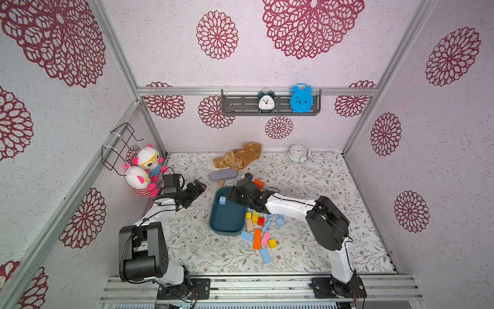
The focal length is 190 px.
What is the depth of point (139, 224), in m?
0.477
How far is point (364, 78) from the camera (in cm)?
92.3
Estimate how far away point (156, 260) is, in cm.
44.4
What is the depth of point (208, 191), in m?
1.057
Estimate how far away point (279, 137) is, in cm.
121.8
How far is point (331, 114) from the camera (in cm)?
107.7
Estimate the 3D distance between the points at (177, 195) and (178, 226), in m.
0.305
